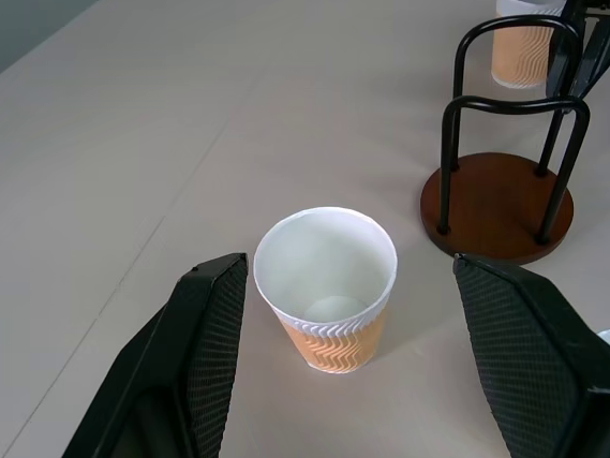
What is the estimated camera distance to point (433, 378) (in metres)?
0.254

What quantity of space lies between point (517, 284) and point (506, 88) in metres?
0.394

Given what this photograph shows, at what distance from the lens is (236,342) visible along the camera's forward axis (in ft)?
0.296

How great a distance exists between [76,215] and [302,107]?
242 millimetres

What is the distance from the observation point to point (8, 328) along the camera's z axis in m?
0.327

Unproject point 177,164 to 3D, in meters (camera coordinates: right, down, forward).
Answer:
(-0.124, -0.062, 0.410)

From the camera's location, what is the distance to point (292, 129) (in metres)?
0.417

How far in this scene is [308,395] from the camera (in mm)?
257

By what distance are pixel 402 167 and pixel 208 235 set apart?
0.174 meters

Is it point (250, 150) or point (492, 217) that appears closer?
point (492, 217)

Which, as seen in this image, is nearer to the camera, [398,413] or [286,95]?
[398,413]

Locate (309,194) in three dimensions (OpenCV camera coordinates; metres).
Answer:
(0.004, -0.029, 0.360)

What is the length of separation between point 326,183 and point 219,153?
117 millimetres

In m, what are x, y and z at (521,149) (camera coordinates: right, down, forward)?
(0.182, -0.067, 0.354)

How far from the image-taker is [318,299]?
0.930ft

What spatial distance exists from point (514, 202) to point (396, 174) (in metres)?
0.094

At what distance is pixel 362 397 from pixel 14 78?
640 millimetres

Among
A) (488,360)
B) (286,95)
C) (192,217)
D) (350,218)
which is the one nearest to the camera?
(488,360)

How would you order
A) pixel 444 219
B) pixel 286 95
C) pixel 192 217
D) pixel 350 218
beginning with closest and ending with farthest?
pixel 350 218, pixel 444 219, pixel 192 217, pixel 286 95

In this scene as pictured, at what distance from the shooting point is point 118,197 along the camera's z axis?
0.395 metres

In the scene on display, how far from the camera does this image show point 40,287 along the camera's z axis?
13.58 inches

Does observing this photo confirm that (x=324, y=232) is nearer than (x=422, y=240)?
Yes

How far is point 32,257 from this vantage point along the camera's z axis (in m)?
0.366
